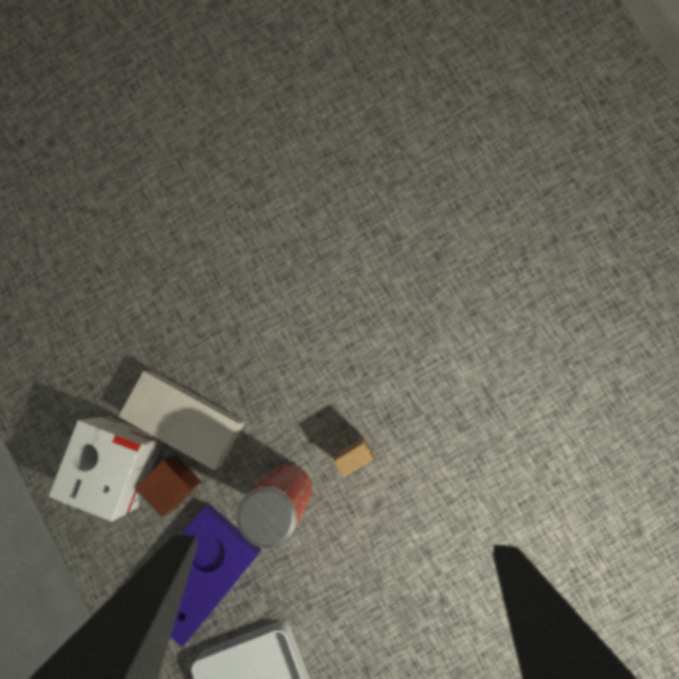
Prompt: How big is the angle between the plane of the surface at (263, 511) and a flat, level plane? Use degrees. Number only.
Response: 0

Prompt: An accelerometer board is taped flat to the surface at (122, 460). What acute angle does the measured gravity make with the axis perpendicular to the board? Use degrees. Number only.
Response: 0

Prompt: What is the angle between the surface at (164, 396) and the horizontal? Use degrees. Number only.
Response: 0

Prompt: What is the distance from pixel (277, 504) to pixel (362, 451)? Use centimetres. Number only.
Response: 10.9

